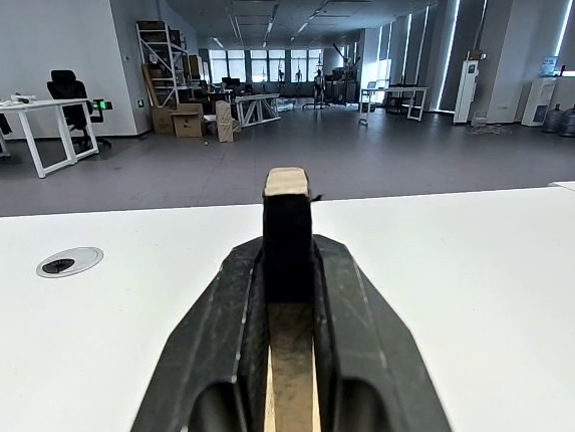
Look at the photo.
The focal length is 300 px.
[INFO] distance from camera to the point at (379,311) (centimetres): 6.2
[INFO] depth at the point at (347,276) (centimetres): 7.2
[INFO] more remote of the point at (469,338) and the point at (302,303): point at (469,338)
[INFO] lens-to-point at (278,314) distance (centimetres): 7.9
[INFO] the point at (87,359) depth (centimetres): 19.7
[INFO] the point at (481,333) range from camera (centimetres): 21.4
[INFO] point-to-point distance the point at (481,333)–the point at (469,338) (centimetres): 1.2
[INFO] straight-line distance the point at (302,303) to the point at (347,276) (centimetres): 1.5
